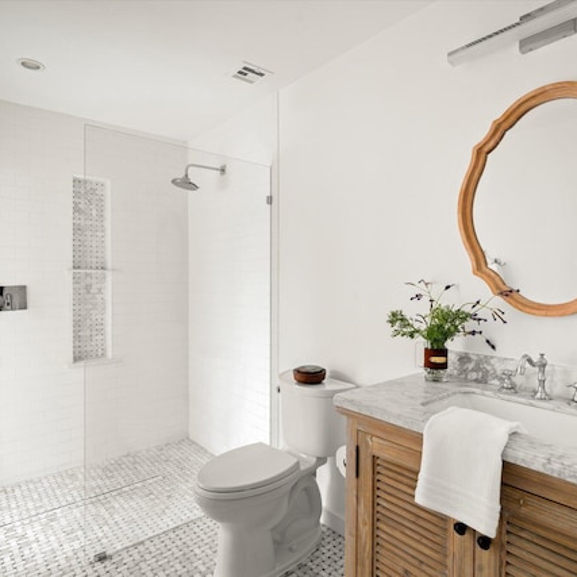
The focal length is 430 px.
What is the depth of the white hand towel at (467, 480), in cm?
111.5
